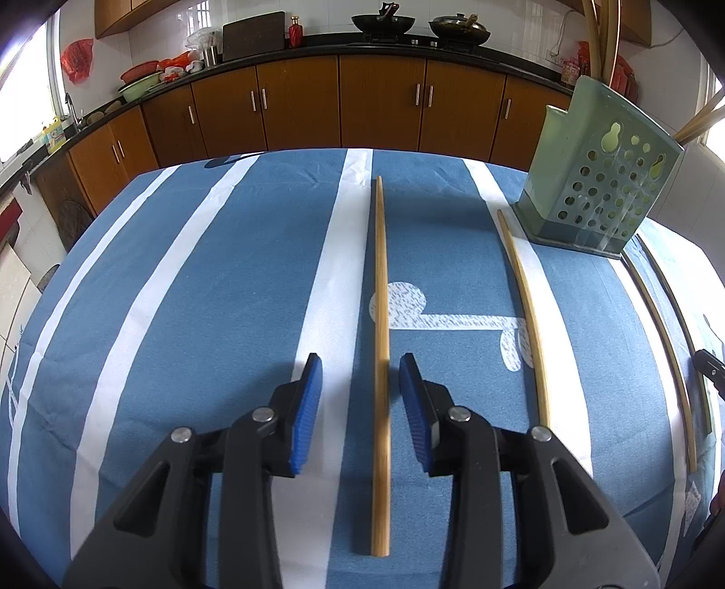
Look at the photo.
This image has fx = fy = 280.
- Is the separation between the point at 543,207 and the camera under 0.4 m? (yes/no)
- yes
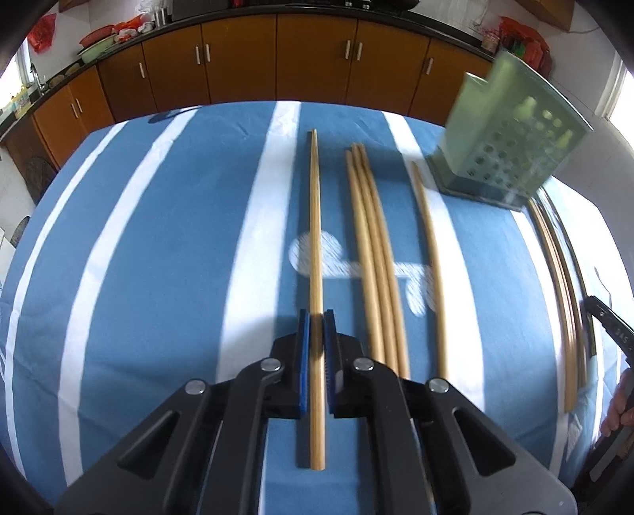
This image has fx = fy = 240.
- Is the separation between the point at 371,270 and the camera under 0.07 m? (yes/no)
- no
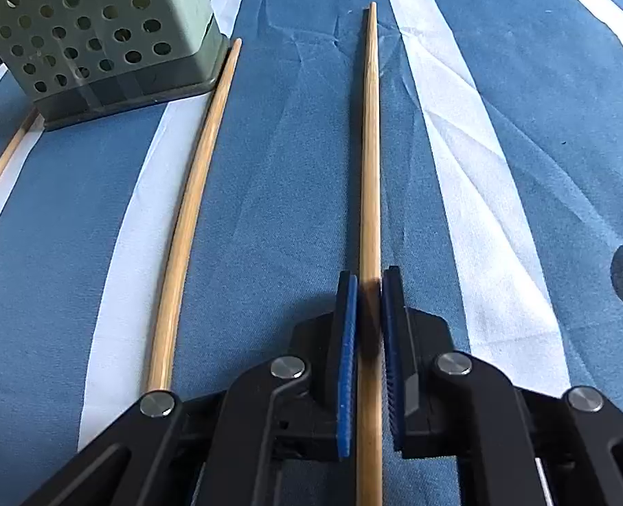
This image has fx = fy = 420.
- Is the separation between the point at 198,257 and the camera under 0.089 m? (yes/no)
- no
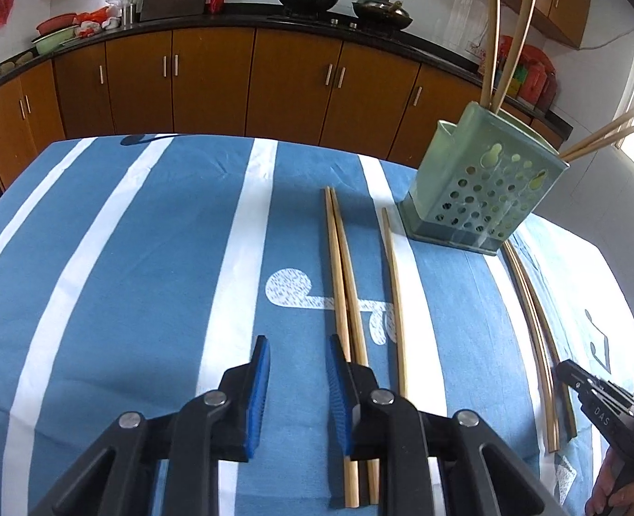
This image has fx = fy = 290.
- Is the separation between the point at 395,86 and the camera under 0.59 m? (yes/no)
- no
